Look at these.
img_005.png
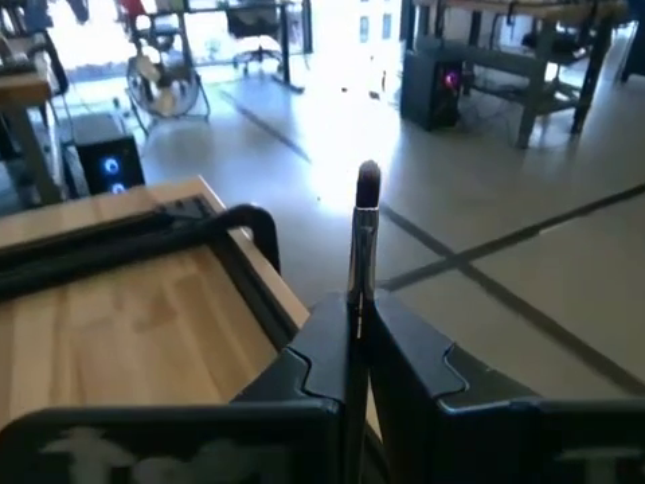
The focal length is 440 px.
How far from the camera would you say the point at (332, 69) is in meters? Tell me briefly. 4.47 meters or so.
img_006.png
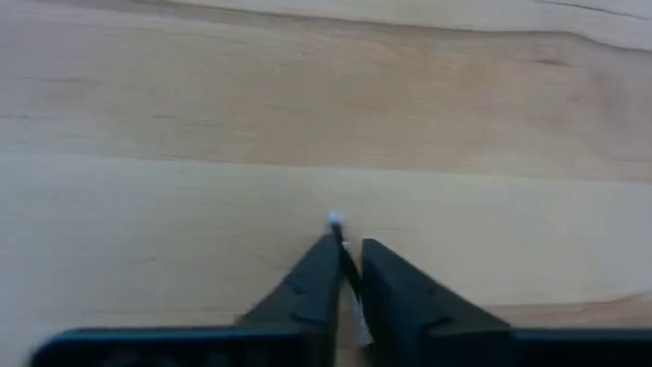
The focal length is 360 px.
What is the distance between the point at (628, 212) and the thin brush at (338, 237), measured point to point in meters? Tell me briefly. ~0.10 meters
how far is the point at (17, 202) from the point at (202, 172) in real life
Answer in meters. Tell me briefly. It comes to 0.05 meters.
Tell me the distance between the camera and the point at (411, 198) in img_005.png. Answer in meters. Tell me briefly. Its depth is about 2.34 meters.
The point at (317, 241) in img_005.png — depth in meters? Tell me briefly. I'd estimate 2.00 meters.
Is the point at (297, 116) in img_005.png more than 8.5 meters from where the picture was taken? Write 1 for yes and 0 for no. 0
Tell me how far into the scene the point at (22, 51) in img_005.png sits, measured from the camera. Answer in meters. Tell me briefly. That's 1.41 meters.
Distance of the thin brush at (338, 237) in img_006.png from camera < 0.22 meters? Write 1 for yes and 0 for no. 1
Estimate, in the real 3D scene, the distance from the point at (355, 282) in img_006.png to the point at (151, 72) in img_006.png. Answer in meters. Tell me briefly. 0.09 meters
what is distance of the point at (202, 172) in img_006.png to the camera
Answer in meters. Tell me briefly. 0.10 meters.
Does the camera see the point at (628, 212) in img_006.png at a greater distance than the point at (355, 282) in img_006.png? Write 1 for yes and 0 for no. 1
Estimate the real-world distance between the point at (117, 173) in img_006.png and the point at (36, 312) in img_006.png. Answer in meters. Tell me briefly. That's roughly 0.04 meters.
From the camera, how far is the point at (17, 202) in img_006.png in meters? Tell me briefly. The point at (17, 202) in img_006.png sits about 0.09 meters away.
